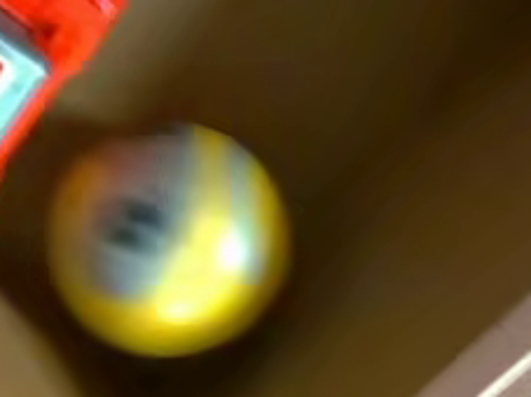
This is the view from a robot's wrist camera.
> Jaw opening for the yellow ball, in centimeters?
5.9
> Camera distance of the yellow ball, in centimeters?
17.6
